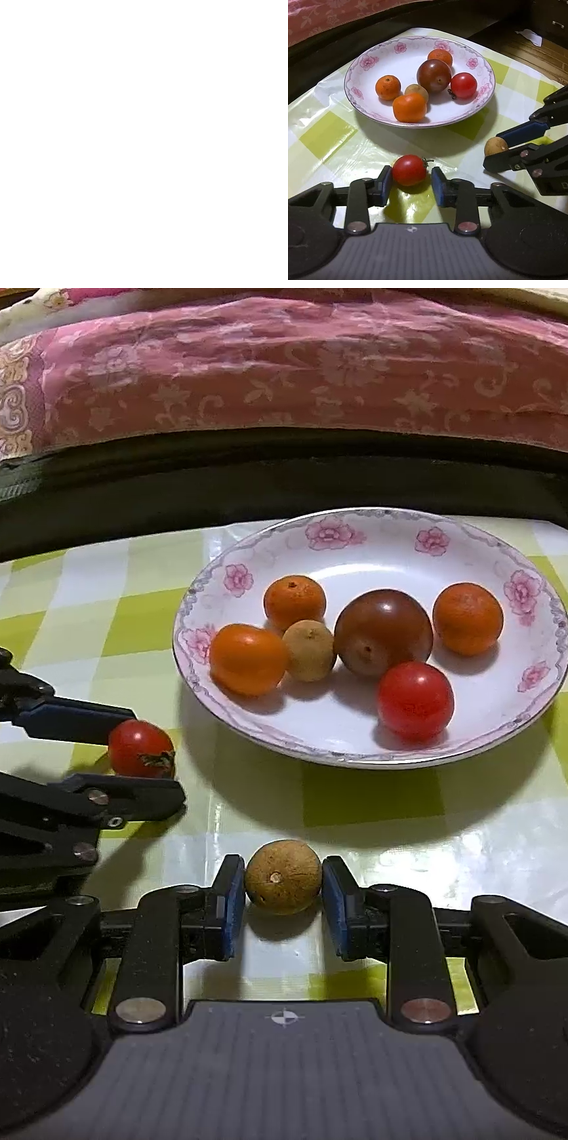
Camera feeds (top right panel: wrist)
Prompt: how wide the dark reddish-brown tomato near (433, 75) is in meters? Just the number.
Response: 0.039

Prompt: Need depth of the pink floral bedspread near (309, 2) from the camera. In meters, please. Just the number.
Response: 0.195

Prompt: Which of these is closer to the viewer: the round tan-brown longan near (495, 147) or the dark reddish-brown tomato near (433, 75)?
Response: round tan-brown longan

